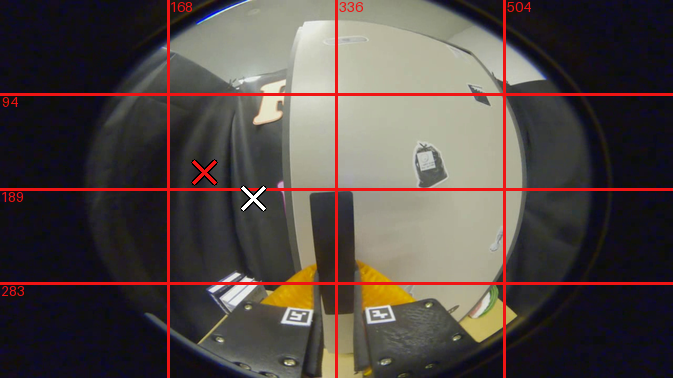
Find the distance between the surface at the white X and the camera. It's roughly 76.9 centimeters from the lens.
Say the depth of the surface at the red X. Approximately 62.3 centimeters.
